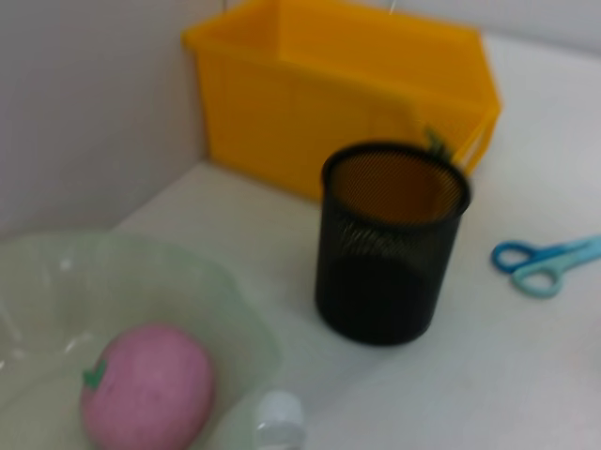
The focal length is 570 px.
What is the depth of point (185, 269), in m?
0.338
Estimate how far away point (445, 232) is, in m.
0.302
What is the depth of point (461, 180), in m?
0.323
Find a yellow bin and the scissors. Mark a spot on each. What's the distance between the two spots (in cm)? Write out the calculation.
Yellow bin: at (305, 79), depth ≈ 39.7 cm
Scissors: at (549, 262), depth ≈ 41.1 cm
Difference in the image plane ≈ 21.6 cm
Depth difference = 41.1 − 39.7 = 1.4 cm
Total distance = √(difference in the image plane² + depth difference²) = √(21.6² + 1.4²) = 21.6 cm
